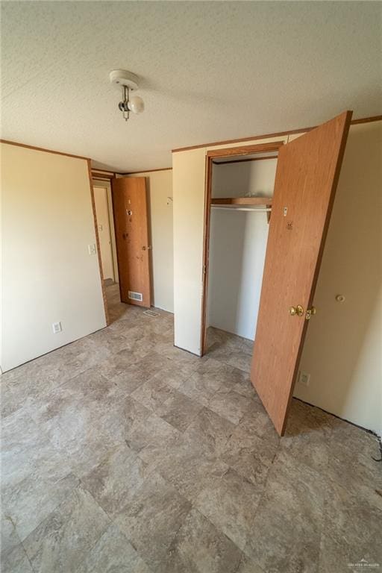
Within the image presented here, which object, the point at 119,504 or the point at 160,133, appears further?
the point at 160,133

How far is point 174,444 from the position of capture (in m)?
1.49

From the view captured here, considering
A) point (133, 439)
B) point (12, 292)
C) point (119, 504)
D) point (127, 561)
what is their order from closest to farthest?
1. point (127, 561)
2. point (119, 504)
3. point (133, 439)
4. point (12, 292)

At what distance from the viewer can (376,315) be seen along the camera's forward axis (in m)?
1.42

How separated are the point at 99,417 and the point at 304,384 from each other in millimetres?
1760

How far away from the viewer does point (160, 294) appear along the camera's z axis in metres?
3.57

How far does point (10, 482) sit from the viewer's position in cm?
127

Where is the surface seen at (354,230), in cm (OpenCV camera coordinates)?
(110, -38, 139)

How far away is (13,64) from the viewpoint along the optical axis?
2.69 feet

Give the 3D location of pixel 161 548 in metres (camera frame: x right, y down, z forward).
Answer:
(-0.15, 1.30, 1.03)

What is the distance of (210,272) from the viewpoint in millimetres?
2852

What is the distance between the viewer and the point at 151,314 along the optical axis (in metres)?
3.43

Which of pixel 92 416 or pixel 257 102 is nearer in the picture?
pixel 257 102

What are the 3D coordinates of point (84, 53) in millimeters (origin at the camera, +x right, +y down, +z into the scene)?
(-389, -853, 757)

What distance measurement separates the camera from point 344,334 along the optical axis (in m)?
1.55

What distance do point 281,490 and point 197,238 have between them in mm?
1956

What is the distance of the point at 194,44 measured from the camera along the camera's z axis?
2.32ft

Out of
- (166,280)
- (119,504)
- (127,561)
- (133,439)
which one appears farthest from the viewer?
(166,280)

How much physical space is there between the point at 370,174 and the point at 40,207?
2.80 metres

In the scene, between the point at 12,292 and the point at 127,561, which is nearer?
the point at 127,561

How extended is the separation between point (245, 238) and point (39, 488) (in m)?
2.69

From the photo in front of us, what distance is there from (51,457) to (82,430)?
22 centimetres

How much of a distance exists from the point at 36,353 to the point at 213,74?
9.40ft
